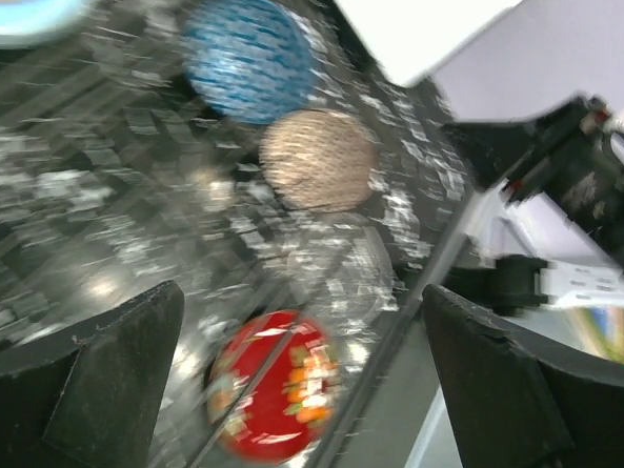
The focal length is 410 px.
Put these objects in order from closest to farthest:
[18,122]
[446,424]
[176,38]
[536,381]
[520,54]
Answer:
[536,381], [18,122], [176,38], [446,424], [520,54]

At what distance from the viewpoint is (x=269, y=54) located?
1.242ft

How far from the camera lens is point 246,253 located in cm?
45.2

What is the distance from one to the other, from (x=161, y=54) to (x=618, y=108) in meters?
0.690

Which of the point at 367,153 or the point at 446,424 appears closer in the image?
the point at 367,153

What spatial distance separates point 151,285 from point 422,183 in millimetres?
446

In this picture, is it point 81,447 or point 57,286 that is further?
point 57,286

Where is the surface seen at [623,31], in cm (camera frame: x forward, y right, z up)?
(59.0, 44.8, 29.2)

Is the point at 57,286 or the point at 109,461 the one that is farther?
the point at 57,286

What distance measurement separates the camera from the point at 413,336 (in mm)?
598

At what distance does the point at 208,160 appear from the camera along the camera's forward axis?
0.438 metres

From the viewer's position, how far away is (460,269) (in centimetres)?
66.7

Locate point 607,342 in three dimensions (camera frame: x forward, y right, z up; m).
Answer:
(0.916, 0.667, -0.245)

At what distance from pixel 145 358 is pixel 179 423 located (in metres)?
0.319

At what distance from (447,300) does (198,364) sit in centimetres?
33.5

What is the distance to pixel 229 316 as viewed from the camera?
43.1 cm

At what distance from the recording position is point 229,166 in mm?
452

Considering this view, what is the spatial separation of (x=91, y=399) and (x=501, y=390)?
0.291 ft

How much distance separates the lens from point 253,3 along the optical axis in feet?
1.180

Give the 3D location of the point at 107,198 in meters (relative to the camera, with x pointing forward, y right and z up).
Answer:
(0.372, -0.187, 0.033)

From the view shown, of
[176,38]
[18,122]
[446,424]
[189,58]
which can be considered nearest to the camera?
[18,122]

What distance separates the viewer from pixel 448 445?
616mm

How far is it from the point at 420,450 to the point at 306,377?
9.45 inches
